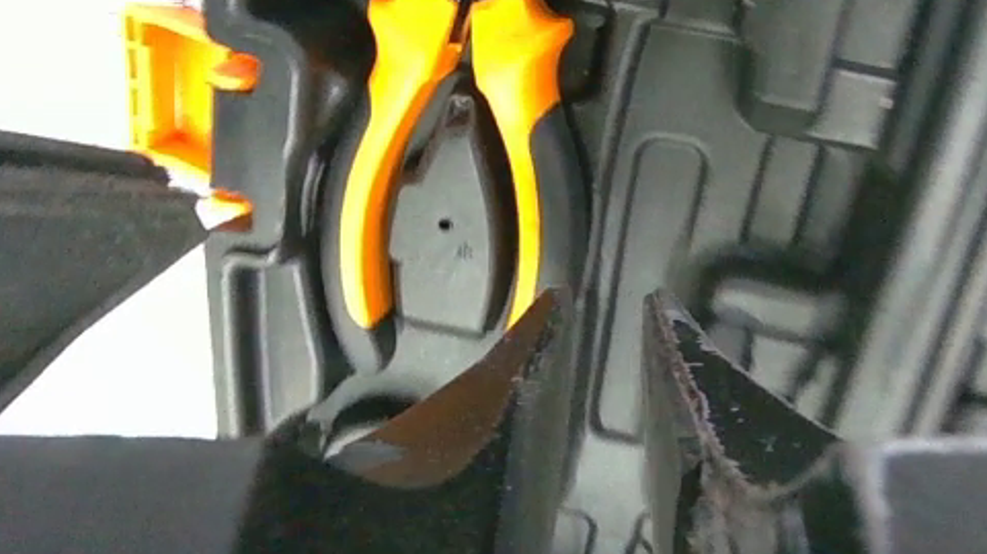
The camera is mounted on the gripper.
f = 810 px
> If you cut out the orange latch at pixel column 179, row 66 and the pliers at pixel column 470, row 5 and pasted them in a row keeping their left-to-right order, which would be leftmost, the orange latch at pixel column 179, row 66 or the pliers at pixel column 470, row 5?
The orange latch
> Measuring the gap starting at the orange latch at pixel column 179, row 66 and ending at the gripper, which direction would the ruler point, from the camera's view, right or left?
Right
